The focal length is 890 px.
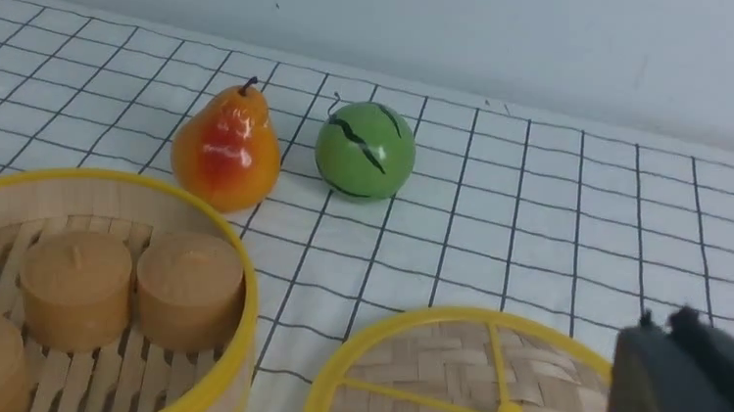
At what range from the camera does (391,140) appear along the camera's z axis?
668 mm

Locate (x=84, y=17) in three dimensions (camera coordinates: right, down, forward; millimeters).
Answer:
(-287, -193, 889)

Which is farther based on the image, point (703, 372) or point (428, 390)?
point (428, 390)

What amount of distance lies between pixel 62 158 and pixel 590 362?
0.43m

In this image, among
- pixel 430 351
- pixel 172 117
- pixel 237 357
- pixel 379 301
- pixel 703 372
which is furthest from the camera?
pixel 172 117

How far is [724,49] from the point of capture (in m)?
0.78

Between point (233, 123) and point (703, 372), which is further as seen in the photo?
point (233, 123)

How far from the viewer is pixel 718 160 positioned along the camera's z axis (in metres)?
0.82

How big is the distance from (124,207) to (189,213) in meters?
0.05

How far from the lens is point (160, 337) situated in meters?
0.52

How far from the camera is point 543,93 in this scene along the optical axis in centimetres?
84.9

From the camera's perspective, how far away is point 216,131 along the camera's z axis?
0.63m

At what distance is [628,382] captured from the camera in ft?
0.33

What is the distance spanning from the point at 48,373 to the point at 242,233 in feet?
0.67

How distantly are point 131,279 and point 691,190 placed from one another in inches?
19.27

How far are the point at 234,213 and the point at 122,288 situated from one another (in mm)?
179

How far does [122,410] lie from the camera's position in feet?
1.57

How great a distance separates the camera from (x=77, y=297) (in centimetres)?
49.4

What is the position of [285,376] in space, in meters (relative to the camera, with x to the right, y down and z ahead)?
(-0.051, 0.107, 0.559)

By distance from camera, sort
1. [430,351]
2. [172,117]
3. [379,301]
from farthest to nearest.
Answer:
[172,117], [379,301], [430,351]

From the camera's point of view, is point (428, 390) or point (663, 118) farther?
point (663, 118)

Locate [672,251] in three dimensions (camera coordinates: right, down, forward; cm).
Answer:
(23.7, 3.5, 70.9)

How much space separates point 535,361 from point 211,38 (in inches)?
19.45
